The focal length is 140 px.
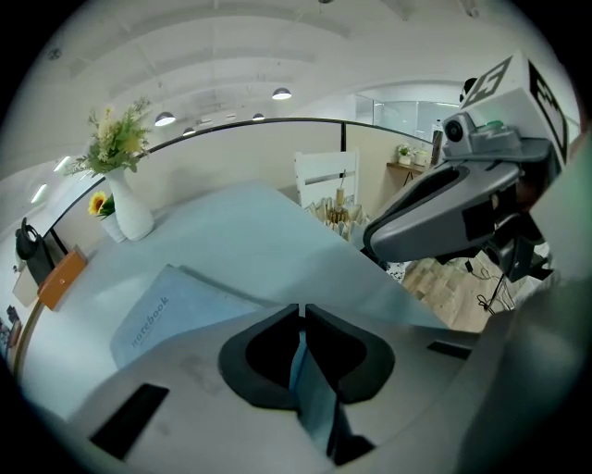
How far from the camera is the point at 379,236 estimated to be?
7.7 cm

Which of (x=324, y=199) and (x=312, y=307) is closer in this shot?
(x=312, y=307)

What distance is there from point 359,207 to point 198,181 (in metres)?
0.705

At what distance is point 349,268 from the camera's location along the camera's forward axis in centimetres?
16.3

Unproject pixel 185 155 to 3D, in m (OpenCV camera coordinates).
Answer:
(-0.450, -0.324, 0.419)

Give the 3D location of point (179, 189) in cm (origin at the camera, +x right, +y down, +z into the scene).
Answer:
(-49.8, -19.8, 46.7)

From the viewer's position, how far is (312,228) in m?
0.241

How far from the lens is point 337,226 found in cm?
48.7

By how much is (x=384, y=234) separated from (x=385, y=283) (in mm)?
98

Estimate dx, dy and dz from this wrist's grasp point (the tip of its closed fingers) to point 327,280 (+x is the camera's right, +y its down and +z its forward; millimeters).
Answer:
(25, -3, 43)

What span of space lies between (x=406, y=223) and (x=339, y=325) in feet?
0.218

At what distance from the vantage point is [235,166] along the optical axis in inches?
21.17

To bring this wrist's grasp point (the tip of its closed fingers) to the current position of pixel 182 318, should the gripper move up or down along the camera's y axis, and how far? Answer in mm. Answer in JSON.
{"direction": "down", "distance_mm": 28}

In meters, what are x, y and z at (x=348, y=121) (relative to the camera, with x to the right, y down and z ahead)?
(0.298, -0.692, 0.679)

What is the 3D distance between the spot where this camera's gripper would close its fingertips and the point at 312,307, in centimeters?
1.2

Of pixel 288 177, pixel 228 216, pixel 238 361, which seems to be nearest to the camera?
pixel 238 361

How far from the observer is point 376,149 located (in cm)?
85.7

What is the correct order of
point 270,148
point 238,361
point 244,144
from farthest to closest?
1. point 270,148
2. point 244,144
3. point 238,361

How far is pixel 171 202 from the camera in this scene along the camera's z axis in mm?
470

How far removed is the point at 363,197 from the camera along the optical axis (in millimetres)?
1033

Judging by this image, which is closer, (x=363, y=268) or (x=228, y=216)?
(x=363, y=268)

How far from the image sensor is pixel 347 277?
0.154 m

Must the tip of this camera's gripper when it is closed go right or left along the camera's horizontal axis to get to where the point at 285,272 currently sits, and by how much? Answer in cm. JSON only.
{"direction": "left", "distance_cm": 2.4}

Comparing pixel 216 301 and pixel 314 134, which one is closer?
pixel 216 301

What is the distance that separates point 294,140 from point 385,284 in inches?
27.59

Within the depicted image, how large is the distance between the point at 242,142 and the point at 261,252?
55.1 cm

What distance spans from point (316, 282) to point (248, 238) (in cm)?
13.9
